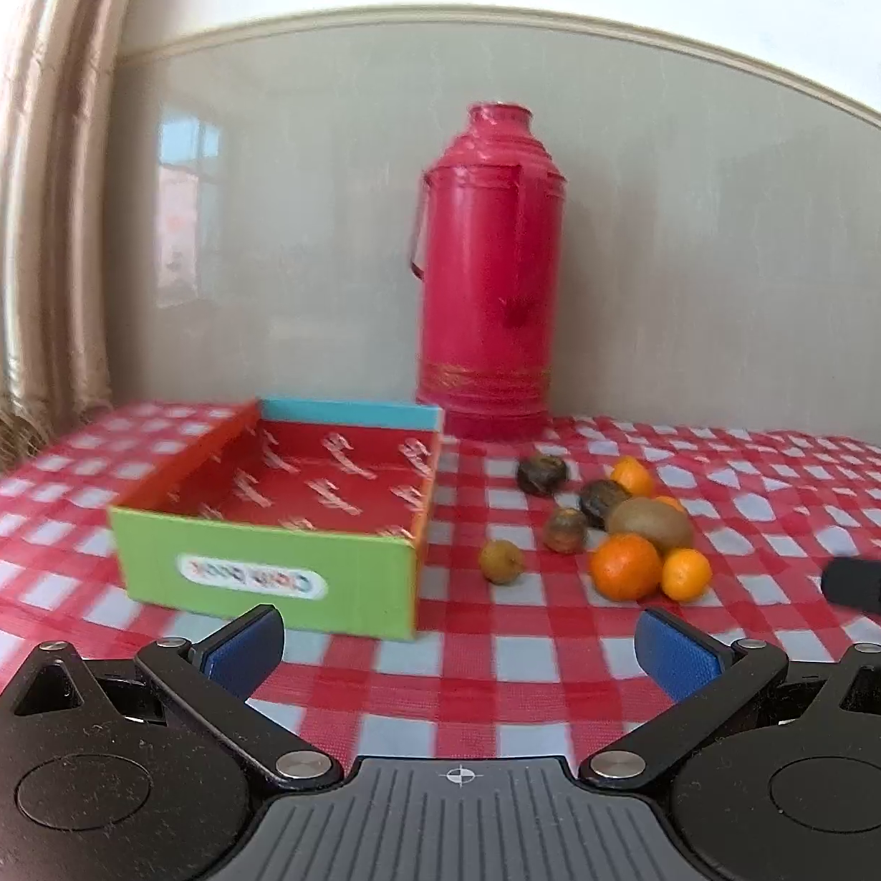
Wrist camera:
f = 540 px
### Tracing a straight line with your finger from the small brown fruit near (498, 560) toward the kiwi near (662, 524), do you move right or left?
Right.

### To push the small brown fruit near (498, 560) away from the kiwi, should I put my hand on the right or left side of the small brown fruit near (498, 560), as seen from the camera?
Right.

